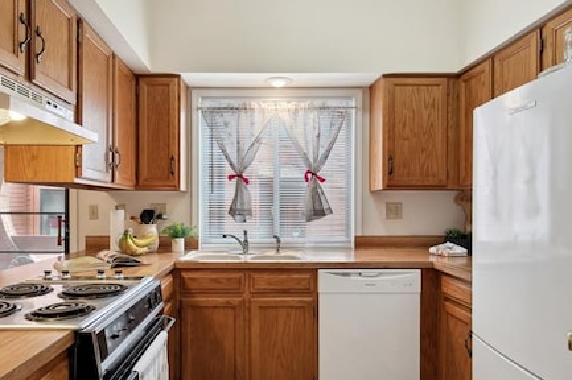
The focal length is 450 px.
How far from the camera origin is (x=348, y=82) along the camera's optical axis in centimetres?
320

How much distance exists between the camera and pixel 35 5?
164 cm

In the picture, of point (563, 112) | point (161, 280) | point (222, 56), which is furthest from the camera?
point (222, 56)

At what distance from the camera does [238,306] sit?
261cm

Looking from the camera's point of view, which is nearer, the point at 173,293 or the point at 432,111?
the point at 173,293

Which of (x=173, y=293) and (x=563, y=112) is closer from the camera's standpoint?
(x=563, y=112)

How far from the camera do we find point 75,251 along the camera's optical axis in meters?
3.00

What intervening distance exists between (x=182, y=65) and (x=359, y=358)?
7.02 ft

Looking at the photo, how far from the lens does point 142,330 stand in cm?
167

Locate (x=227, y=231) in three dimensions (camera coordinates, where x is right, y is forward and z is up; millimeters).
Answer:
(-438, 3305, -314)

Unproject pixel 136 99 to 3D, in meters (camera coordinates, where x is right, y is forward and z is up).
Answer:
(-0.99, 2.92, 0.60)

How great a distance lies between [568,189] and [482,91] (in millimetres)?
1573

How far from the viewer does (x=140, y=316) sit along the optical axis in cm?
170

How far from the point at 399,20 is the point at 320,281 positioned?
177 cm

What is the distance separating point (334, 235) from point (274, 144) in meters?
0.82

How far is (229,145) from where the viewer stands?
3.28m

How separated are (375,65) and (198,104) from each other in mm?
1270

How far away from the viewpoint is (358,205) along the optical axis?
10.9 ft

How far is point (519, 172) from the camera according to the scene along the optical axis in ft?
5.19

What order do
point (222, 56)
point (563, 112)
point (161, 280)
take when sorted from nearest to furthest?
point (563, 112) → point (161, 280) → point (222, 56)

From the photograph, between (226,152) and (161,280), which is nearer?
(161,280)

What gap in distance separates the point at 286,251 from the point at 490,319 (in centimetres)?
166

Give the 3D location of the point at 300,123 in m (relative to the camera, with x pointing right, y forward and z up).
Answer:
(0.10, 3.33, 0.49)
